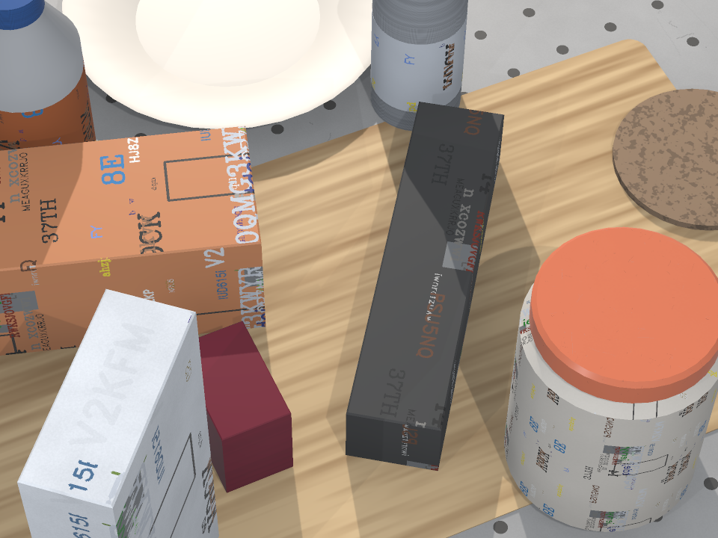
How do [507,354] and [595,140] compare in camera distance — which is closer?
[507,354]

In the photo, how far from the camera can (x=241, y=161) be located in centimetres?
91.9

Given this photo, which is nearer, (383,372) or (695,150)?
(383,372)

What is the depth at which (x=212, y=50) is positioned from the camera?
1045 mm

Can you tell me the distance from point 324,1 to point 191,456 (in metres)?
0.353

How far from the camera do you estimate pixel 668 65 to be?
41.20 inches

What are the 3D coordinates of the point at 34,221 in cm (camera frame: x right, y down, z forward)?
(-14.6, -2.1, 89.7)

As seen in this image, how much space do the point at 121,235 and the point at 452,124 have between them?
7.11 inches

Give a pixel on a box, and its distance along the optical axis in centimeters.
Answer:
(425, 288), 91.6 centimeters

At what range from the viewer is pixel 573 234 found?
3.217ft

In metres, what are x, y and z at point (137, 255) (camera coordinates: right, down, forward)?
(-0.099, -0.006, 0.887)

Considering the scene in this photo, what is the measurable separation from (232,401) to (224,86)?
223 millimetres

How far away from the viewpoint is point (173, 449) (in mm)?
757

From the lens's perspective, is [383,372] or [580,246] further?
[383,372]

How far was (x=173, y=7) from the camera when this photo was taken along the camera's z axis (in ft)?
3.485

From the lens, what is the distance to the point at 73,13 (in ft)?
3.428

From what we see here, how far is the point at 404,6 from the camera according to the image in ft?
3.123

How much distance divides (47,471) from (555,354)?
0.215 meters
